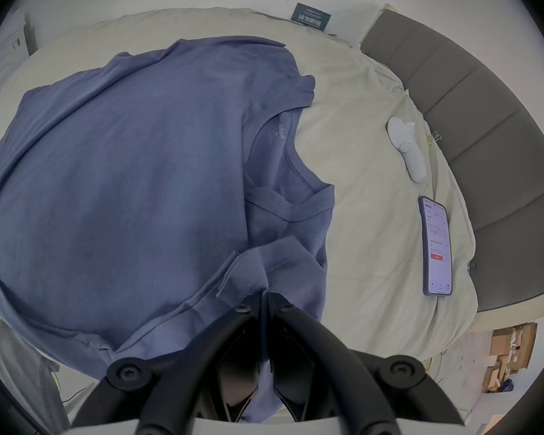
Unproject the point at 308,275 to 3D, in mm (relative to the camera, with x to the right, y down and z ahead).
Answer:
(28, 44, 139)

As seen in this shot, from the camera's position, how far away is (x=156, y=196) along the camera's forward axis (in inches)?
5.59

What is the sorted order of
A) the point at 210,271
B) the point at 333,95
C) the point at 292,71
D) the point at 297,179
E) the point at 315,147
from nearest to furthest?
the point at 210,271, the point at 297,179, the point at 315,147, the point at 292,71, the point at 333,95

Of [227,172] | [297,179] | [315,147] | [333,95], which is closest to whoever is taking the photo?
[227,172]

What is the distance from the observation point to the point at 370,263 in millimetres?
186

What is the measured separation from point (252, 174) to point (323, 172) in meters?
0.09

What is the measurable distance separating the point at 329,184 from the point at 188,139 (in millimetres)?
154

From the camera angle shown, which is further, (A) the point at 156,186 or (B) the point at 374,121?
(B) the point at 374,121

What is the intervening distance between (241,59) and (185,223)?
0.862 feet

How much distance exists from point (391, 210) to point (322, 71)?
11.81 inches

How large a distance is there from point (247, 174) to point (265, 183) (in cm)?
1.9

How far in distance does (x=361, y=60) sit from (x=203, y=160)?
62.0 cm

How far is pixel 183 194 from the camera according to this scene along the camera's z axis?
0.488 ft

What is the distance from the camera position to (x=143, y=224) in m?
0.13

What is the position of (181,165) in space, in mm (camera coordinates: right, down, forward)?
(-83, -47, 155)

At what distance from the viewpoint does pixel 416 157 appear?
0.25m

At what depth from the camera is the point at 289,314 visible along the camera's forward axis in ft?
0.26

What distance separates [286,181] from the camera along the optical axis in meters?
0.18

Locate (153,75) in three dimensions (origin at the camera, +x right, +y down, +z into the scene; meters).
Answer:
(-0.165, -0.199, 0.179)

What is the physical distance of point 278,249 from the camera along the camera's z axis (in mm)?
146

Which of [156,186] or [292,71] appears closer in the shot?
[156,186]

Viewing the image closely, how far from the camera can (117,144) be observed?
0.14 metres

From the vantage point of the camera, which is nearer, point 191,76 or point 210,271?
point 210,271
